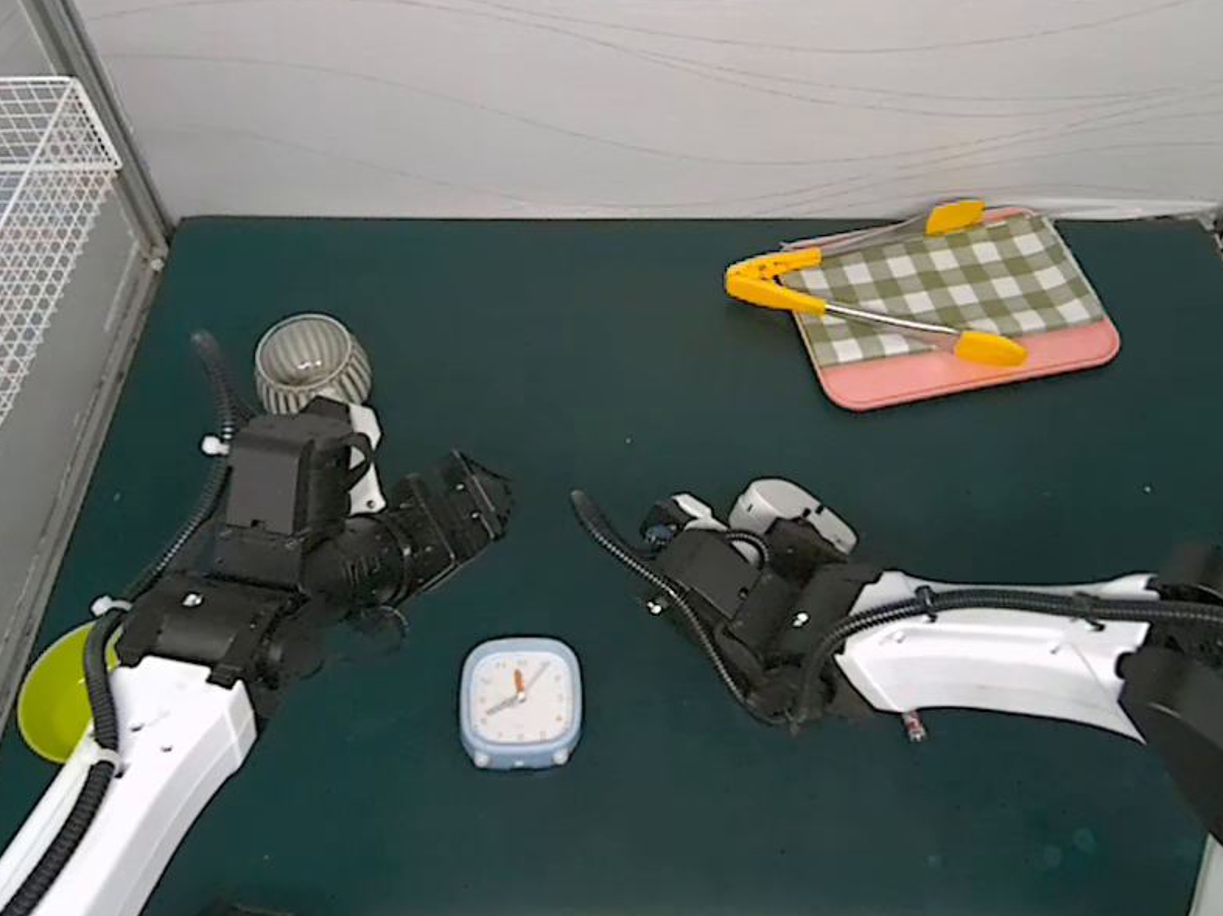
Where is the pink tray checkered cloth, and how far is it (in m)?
(907, 313), 1.154 m
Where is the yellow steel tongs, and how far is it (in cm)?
(752, 279), 115.6 cm
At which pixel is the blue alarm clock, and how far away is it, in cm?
(523, 697), 86.6 cm
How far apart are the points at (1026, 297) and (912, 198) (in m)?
0.16
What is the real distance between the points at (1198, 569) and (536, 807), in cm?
53.4
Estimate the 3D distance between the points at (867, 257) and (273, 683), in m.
0.79
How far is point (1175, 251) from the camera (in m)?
1.23
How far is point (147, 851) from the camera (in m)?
0.48
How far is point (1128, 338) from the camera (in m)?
1.14
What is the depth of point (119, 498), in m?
1.01
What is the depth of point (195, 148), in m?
1.19
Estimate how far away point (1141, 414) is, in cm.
109.3
